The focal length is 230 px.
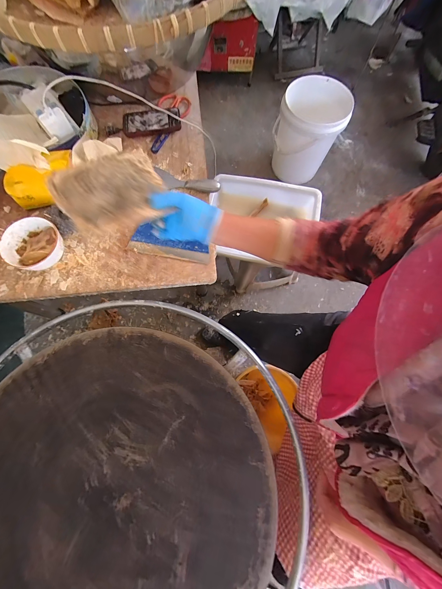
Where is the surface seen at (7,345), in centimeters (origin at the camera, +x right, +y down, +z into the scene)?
(-83.3, 19.9, 90.6)

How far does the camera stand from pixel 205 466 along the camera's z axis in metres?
0.414

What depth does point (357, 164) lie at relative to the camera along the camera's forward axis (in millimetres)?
1224

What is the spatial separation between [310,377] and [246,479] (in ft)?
0.777

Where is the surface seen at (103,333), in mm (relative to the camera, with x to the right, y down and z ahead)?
(-242, 80, 479)

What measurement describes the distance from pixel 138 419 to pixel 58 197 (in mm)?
397

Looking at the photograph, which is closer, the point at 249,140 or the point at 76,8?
the point at 76,8

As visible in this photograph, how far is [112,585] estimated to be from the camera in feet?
1.199

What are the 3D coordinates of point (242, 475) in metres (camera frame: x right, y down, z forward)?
(0.038, 0.321, 0.412)

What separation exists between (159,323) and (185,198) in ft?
2.518

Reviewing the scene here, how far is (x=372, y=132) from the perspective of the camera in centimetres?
134.9

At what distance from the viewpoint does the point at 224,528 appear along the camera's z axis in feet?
1.285

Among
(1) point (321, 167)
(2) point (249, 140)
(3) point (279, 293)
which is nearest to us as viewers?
(3) point (279, 293)

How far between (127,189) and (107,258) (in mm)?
223

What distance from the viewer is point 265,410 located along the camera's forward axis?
914 millimetres

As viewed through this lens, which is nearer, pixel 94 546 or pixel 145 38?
pixel 94 546

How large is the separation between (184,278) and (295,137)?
2.944 feet

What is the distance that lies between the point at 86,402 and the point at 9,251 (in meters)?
0.357

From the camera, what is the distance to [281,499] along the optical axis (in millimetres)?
553

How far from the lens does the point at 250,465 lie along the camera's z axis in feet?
1.367

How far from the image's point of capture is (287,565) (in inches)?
18.11

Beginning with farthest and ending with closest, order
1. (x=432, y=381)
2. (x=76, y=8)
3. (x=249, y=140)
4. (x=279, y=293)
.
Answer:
(x=249, y=140)
(x=279, y=293)
(x=76, y=8)
(x=432, y=381)

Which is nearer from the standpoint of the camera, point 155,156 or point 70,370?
point 70,370
